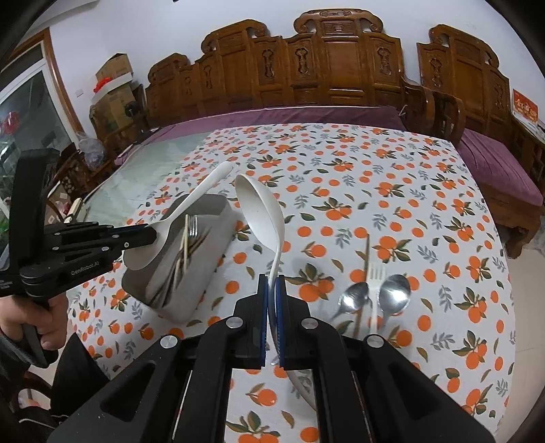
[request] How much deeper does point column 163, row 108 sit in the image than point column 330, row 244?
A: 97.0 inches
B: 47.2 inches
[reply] B: 47.2 inches
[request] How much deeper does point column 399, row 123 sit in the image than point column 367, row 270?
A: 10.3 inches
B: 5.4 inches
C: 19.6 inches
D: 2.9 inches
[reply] C: 19.6 inches
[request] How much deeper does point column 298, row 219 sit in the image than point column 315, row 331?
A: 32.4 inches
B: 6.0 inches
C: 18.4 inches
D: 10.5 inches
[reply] D: 10.5 inches
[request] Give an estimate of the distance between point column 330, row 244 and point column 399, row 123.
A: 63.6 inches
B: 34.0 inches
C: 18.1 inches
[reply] B: 34.0 inches
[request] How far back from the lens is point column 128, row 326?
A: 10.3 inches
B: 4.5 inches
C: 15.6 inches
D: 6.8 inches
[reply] A: 10.3 inches
